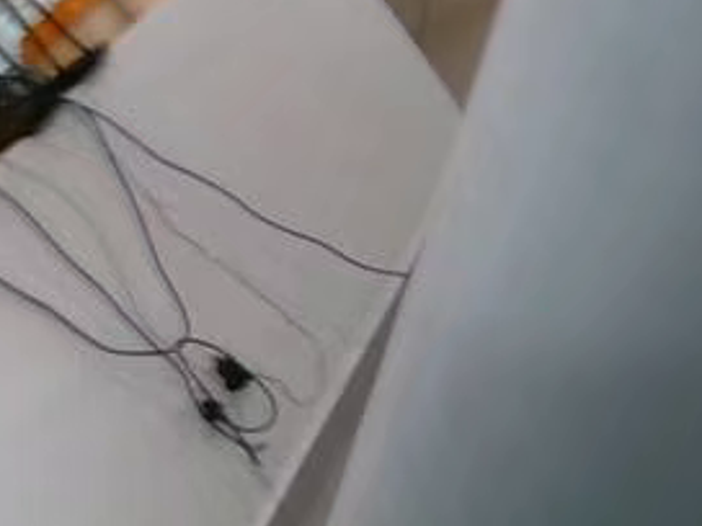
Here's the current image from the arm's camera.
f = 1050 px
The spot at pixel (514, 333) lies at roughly 2.3 in from the camera.
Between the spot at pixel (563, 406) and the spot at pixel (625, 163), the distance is 0.5 in.
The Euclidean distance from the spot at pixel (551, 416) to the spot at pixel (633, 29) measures 0.8 in.
